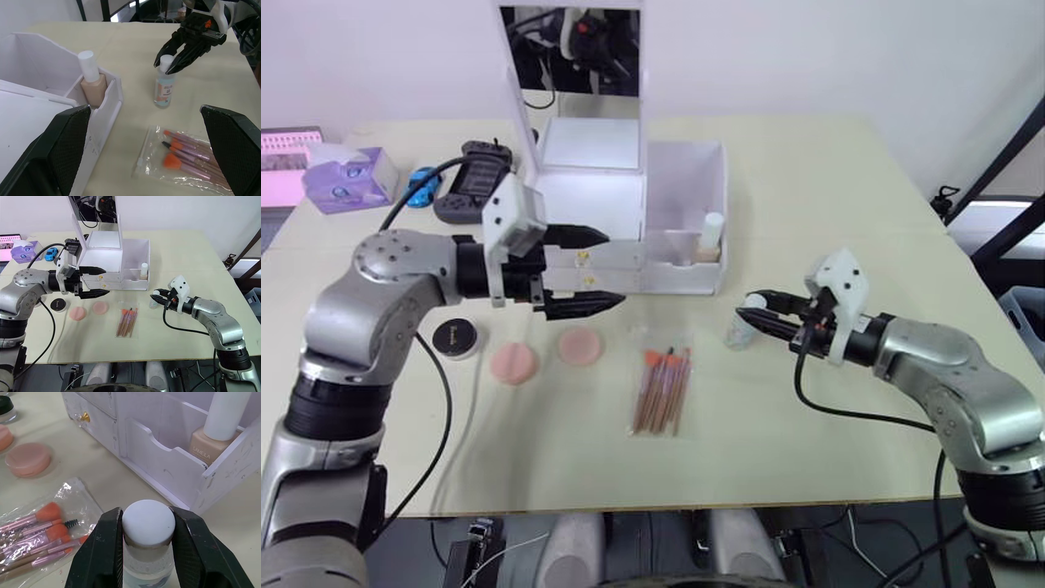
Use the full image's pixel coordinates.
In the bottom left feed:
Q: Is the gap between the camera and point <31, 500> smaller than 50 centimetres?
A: yep
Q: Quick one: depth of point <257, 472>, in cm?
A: That's 24.3 centimetres.
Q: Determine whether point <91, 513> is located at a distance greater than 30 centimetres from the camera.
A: nope
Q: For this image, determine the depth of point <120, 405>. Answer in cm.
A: I'd say 19.6 centimetres.
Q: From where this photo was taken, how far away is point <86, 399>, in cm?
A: Its depth is about 24.5 centimetres.
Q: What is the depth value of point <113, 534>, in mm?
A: Point <113, 534> sits about 71 millimetres away.
